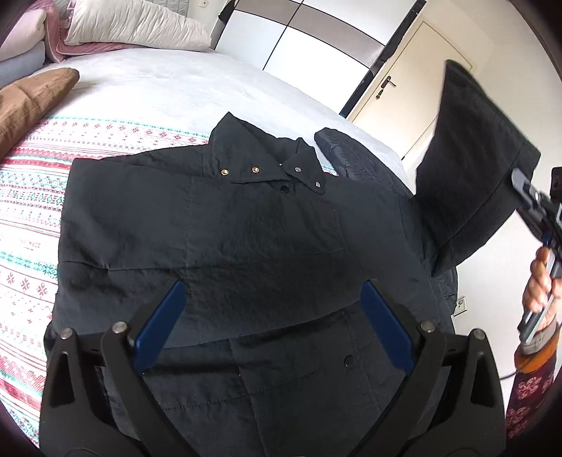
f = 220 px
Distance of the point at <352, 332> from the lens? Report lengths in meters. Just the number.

0.253

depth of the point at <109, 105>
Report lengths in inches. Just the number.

13.9

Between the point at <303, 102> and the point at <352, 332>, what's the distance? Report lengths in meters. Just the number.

1.224

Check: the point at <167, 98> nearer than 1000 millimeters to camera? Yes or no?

Yes.

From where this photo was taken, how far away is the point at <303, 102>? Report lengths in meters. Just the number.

1.117

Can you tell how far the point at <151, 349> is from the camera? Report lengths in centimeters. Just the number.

6.5

